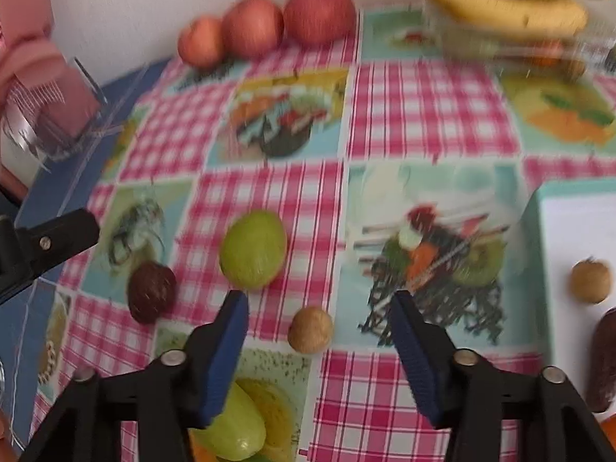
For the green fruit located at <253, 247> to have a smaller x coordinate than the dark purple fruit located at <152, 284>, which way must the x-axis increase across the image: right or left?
Left
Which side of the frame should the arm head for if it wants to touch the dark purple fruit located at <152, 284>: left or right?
Left
